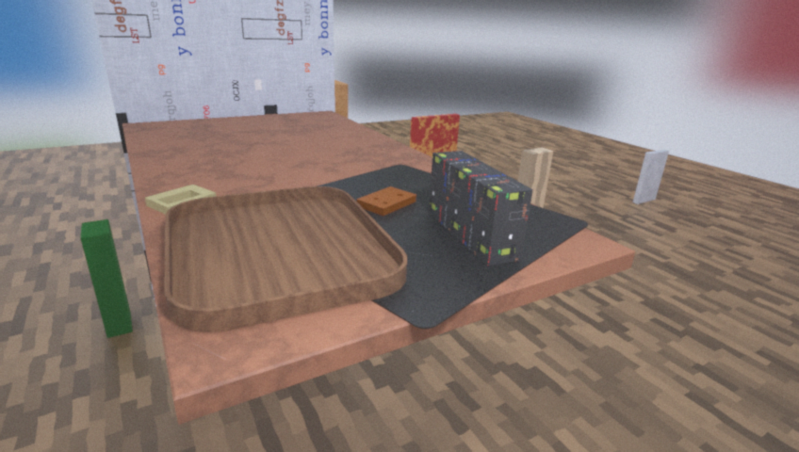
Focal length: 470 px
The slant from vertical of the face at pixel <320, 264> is 90°.
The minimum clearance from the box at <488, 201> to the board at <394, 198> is 0.04 m.
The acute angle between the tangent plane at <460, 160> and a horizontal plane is 0°.
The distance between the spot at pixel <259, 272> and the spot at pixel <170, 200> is 0.27 m.
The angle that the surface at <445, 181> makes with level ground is 90°.
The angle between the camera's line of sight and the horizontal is 24°.
